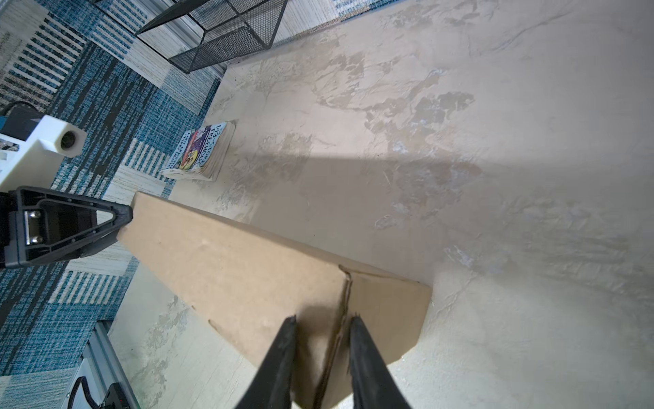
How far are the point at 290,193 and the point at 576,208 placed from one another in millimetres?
305

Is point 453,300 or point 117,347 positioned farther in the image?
point 117,347

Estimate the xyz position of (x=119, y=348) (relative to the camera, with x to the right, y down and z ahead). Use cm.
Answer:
(-42.8, 28.8, 48.1)

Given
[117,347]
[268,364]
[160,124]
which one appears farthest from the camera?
[160,124]

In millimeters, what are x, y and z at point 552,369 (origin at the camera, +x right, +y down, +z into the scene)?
(160, 110, 160)

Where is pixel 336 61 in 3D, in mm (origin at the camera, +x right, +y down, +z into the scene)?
(22, -228, 402)

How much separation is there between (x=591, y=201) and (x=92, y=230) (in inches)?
17.32

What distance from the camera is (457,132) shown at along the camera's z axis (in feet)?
0.816

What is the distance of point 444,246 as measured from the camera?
22.1cm

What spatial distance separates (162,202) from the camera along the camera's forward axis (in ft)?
0.664

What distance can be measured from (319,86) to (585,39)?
319mm

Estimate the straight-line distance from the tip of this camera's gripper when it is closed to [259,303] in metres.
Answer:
0.035

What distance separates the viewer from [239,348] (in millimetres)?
110

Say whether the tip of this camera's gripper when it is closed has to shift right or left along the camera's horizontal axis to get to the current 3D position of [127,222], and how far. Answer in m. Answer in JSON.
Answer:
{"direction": "left", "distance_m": 0.202}

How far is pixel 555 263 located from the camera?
177 millimetres

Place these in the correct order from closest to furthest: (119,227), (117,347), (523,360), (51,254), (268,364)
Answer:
(268,364) → (523,360) → (51,254) → (119,227) → (117,347)

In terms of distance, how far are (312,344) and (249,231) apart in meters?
0.067

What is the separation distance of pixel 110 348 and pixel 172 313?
23.9cm

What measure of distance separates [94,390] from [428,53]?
0.840 meters

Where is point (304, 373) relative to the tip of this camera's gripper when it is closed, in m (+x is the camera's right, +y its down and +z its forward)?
(-0.006, 0.010, -0.007)

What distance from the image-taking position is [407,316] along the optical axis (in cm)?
16.1

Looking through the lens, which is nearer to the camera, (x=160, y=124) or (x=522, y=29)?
(x=522, y=29)

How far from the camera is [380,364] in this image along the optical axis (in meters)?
0.068

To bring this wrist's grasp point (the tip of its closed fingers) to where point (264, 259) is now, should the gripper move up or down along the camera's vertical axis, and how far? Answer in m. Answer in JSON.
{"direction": "up", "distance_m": 0.023}

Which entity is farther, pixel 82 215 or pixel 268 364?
pixel 82 215

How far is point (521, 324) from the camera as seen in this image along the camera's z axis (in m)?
0.176

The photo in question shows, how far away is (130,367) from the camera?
0.436 meters
